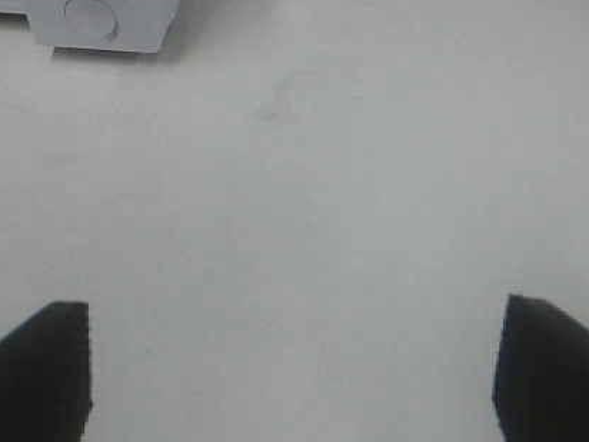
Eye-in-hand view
### In this wrist-cam shot, is the round button at pixel (89, 15) on the left or the right side of the fingers?
Left

### Would a 200 millimeters advance of the TCP along its approach vector fall short of the round button at pixel (89, 15)? (yes/no)
Yes

